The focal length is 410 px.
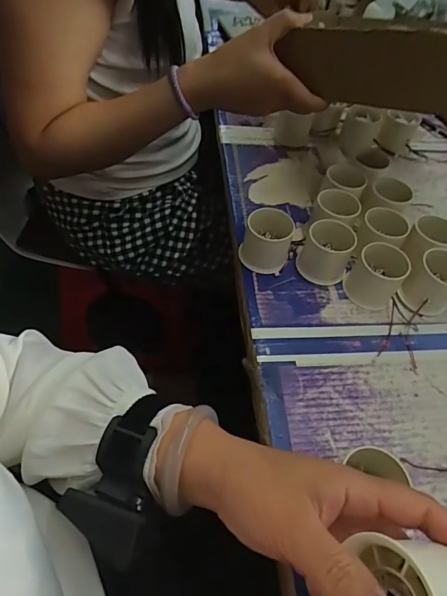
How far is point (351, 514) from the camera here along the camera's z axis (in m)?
0.218

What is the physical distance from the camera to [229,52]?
0.422m

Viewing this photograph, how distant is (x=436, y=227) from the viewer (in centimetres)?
46.1

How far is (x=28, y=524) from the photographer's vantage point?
223 millimetres

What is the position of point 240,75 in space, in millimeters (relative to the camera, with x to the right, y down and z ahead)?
(18, -235, 437)

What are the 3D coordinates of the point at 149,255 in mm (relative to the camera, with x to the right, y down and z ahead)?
(-124, -72, 692)

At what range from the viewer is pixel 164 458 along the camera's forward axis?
0.262 metres

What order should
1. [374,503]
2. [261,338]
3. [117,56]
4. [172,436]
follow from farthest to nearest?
[117,56] > [261,338] > [172,436] > [374,503]

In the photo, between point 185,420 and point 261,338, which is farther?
point 261,338

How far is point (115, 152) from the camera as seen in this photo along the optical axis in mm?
522

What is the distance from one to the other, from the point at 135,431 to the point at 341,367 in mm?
215

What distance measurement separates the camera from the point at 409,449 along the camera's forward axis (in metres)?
0.356

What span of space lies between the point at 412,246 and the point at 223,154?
11.28 inches

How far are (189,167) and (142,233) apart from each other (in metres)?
0.153

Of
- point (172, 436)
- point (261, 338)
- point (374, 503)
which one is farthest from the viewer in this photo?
point (261, 338)

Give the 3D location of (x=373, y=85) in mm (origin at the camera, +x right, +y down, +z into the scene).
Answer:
(149, -211, 412)

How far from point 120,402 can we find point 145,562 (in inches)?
7.16

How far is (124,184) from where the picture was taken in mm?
649

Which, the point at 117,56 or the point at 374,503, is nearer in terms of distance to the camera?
the point at 374,503

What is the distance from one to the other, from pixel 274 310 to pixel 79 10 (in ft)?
1.166

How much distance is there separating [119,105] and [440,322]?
1.399 ft

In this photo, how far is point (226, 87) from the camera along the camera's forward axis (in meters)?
0.444

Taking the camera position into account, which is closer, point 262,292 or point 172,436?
point 172,436
